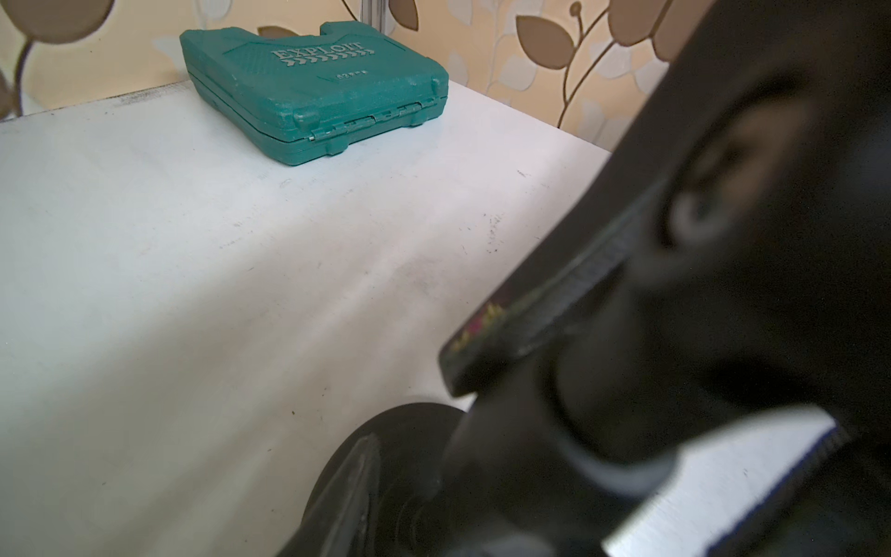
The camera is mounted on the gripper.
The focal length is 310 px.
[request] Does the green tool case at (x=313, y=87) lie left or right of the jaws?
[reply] Left!
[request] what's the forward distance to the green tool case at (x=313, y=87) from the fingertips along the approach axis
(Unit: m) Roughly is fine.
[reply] Something like 0.28 metres.
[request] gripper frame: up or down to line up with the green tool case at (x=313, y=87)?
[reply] The gripper should go up.
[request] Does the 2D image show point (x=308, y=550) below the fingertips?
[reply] Yes.
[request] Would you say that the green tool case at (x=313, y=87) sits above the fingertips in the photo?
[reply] Yes.
